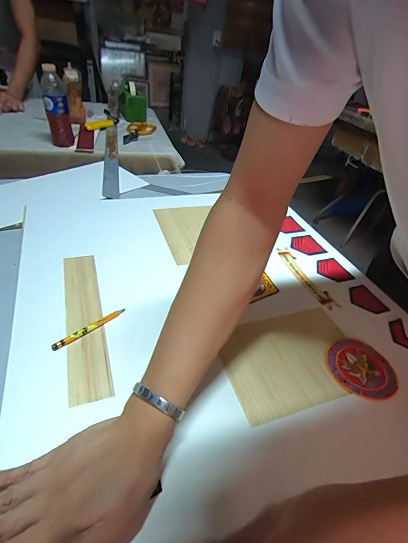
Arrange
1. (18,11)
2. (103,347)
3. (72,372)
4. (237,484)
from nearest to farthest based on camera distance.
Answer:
(237,484) < (72,372) < (103,347) < (18,11)

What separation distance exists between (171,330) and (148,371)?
0.048m

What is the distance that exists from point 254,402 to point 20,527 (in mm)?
237

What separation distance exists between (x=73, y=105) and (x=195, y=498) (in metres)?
1.169

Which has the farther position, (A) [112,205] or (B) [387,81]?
(A) [112,205]

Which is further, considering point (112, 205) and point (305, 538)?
point (112, 205)

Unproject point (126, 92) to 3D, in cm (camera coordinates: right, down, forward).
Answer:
(-29.5, -68.2, 116.8)

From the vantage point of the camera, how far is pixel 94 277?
497mm

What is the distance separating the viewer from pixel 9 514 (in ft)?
0.782

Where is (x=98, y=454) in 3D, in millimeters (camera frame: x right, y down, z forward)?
(-91, 158, 264)

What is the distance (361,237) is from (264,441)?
2.123 m

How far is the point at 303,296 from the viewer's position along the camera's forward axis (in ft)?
1.684

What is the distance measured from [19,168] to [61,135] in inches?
6.43

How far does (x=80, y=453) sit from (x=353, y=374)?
0.334 meters

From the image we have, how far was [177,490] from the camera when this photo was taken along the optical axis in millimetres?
283

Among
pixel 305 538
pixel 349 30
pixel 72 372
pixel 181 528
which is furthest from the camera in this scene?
pixel 72 372

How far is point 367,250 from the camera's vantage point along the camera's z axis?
2117mm

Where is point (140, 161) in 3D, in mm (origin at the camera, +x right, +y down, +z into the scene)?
(-196, -342, 952)

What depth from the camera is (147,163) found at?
970 millimetres

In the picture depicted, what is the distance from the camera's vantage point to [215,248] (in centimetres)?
29.8

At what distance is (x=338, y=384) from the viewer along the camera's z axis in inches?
15.43

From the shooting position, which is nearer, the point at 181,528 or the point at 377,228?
the point at 181,528

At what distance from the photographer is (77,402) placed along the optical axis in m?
0.335
